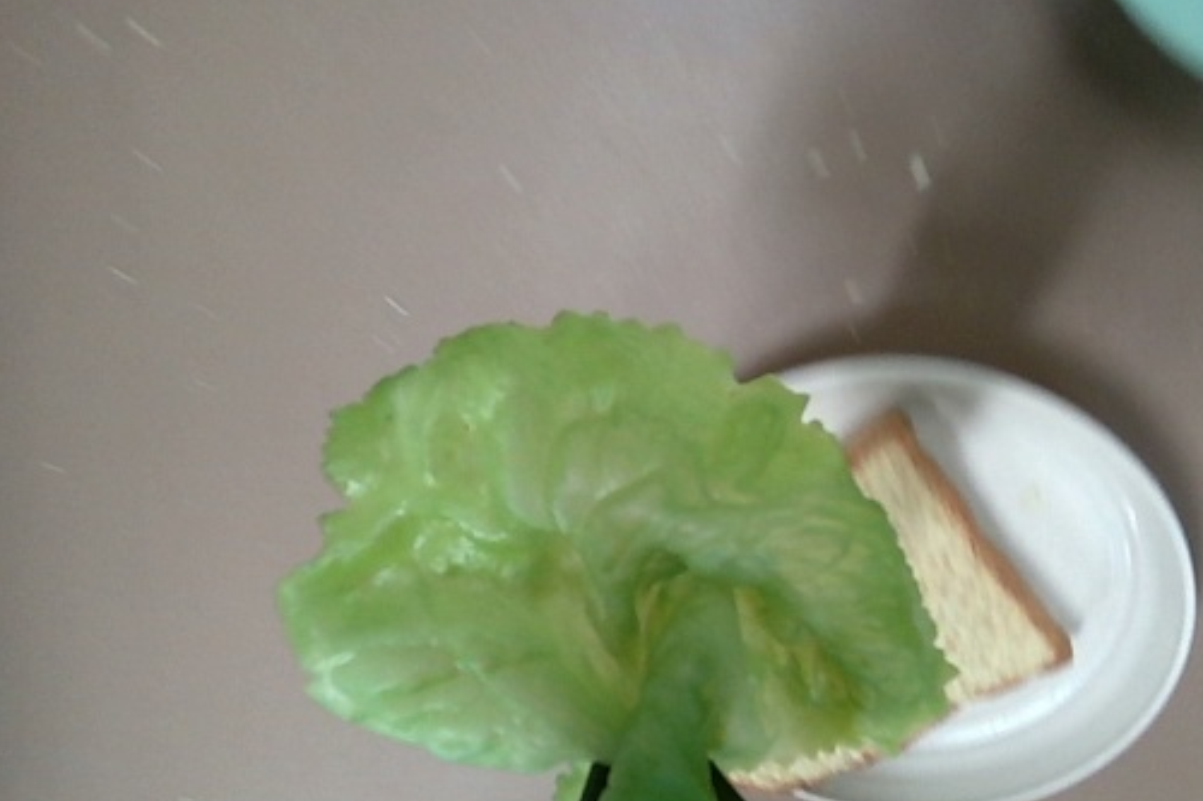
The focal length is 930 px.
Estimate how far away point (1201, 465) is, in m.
0.303
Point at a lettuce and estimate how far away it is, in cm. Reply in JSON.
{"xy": [600, 552], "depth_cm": 14.1}
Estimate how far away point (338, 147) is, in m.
0.303
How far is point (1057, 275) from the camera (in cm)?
28.1
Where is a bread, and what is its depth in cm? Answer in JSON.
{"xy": [1002, 641], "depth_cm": 32.4}
